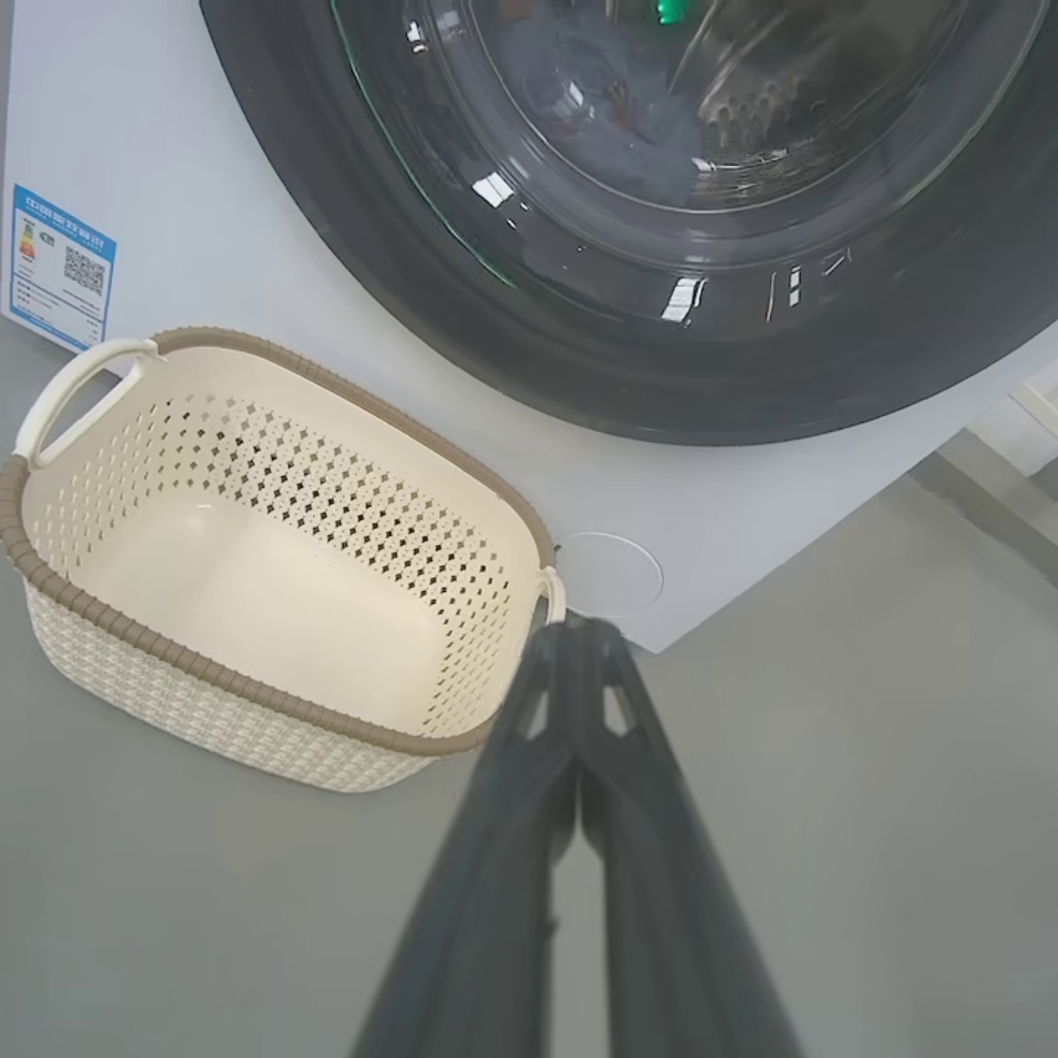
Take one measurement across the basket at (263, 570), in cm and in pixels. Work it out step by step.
Physical span: about 23.3 cm
Edges: (176, 733), (361, 391)
Span in pixels = sqrt((361 - 176)^2 + (733 - 391)^2) = 389 px
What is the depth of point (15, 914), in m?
0.331
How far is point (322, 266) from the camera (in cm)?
42.7
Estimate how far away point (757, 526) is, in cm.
53.8
